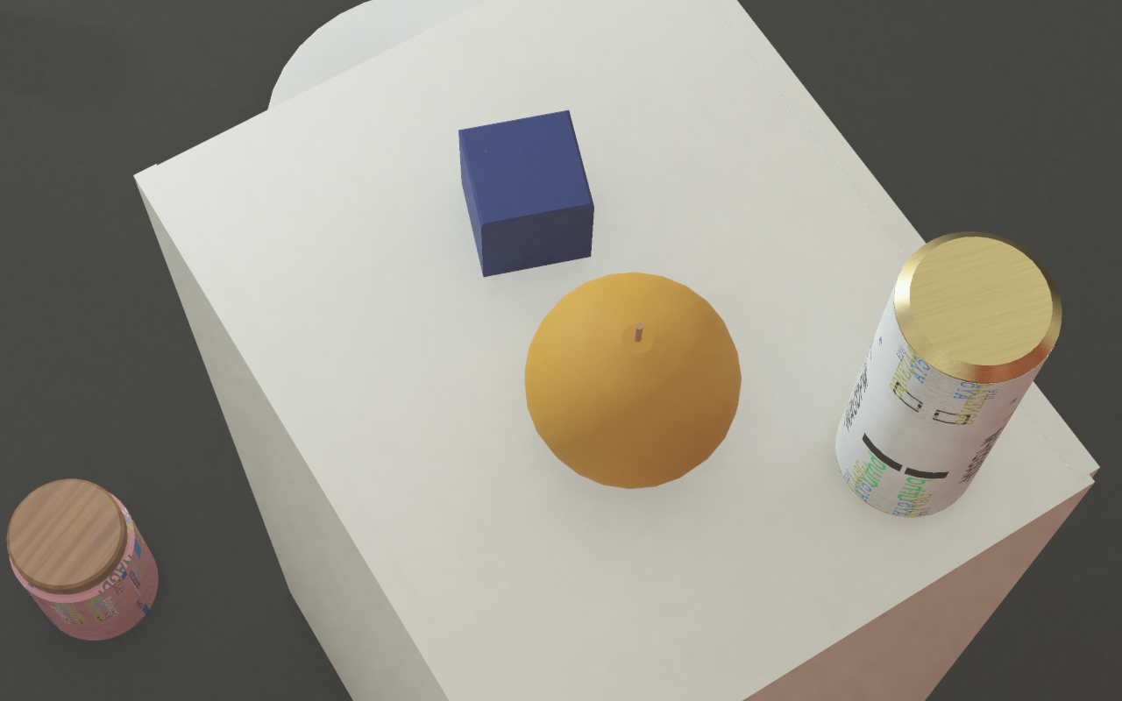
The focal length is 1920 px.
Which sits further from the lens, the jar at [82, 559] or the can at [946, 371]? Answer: the jar
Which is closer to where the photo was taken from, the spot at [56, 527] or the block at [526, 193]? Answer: the block at [526, 193]
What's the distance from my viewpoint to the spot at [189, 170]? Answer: 76.9 cm
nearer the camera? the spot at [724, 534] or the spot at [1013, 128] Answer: the spot at [724, 534]
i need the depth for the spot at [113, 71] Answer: 144.6 cm
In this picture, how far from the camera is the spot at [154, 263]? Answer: 138.0 cm
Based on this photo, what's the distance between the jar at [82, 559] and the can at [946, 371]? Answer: 72.0 cm
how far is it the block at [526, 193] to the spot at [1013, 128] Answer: 81.1 cm
